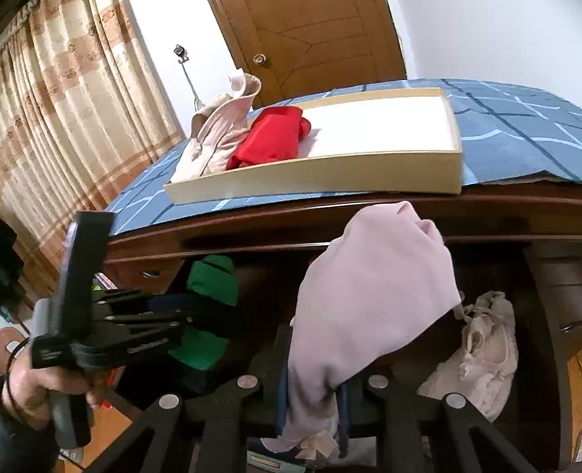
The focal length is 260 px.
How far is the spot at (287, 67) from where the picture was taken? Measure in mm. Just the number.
1189

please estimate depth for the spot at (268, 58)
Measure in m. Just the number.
1.153

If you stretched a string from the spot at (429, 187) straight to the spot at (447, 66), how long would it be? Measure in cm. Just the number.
122.2

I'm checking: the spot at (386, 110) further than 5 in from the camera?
yes

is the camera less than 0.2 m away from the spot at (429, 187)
yes

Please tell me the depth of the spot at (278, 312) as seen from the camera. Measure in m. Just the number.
0.312

